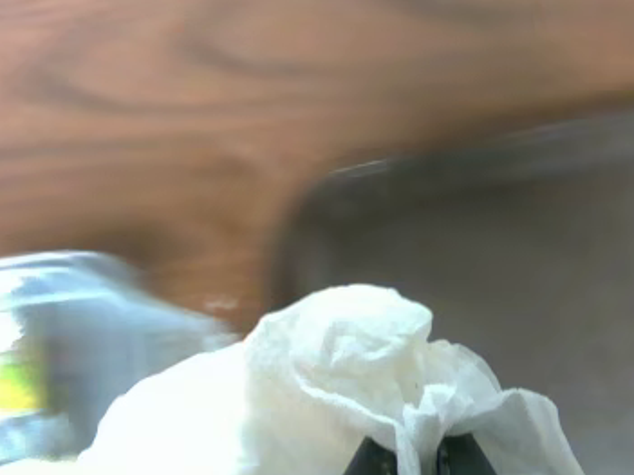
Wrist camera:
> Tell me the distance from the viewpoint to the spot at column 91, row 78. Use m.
0.325
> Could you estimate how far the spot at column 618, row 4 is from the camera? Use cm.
25.0
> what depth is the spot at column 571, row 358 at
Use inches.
8.7
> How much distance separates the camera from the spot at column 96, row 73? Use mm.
324
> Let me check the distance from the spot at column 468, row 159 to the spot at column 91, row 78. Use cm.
20.1
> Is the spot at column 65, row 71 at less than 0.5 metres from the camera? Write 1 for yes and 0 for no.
1
